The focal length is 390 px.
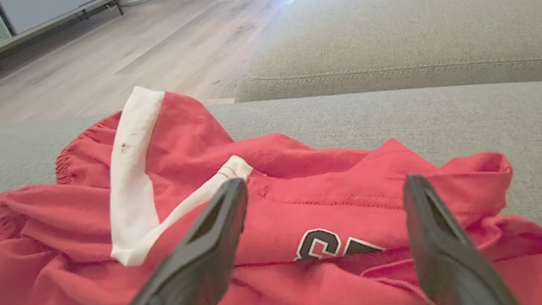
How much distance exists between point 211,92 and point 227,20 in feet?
3.17

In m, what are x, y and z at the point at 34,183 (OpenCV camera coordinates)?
(-0.191, 0.025, 0.338)

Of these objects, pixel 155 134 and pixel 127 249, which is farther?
pixel 155 134

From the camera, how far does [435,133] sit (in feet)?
0.90

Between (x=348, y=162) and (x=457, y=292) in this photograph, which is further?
(x=348, y=162)

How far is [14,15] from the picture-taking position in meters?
2.17

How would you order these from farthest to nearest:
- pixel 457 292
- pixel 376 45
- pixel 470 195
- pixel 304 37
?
pixel 304 37 → pixel 376 45 → pixel 470 195 → pixel 457 292

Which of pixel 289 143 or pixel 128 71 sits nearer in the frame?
pixel 289 143

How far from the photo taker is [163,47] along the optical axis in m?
2.03

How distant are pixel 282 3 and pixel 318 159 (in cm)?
224.0

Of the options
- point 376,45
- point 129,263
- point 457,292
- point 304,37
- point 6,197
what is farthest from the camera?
point 304,37

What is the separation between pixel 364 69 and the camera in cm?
51.5

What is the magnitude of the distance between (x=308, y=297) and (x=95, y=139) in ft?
0.63

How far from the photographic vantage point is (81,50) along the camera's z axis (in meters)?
2.28

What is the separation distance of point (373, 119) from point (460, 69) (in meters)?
0.24

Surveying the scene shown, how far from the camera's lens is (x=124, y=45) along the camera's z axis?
219.7 cm

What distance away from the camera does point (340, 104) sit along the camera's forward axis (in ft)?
1.18

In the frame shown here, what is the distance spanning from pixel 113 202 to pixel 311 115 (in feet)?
0.62

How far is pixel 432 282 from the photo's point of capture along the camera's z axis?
0.08m

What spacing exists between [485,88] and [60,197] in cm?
34.4

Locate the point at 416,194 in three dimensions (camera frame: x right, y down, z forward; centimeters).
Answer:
(3.5, 1.0, 9.0)

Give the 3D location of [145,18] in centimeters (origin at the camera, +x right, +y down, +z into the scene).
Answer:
(-82.3, -89.1, 269.2)

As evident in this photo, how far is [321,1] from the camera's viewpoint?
0.74m
